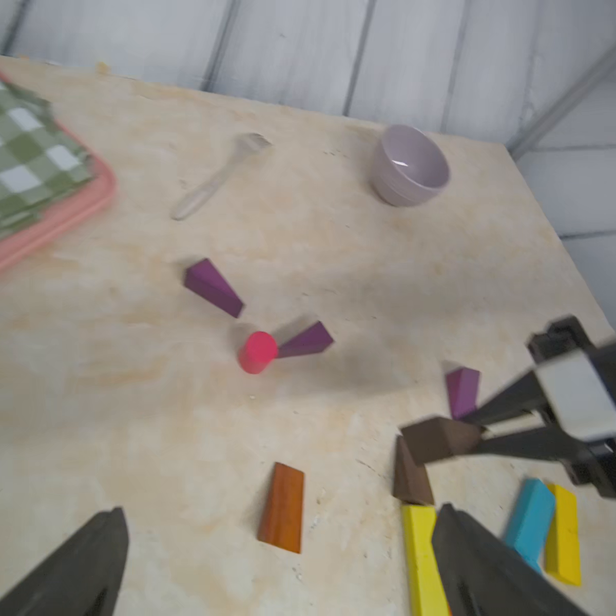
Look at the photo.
With the gripper as reference, the dark brown block seen at 445,432 sits to the right.
In the gripper's forward direction, the gap from the tips to the dark brown block seen at 445,432 measures 0.106 m.
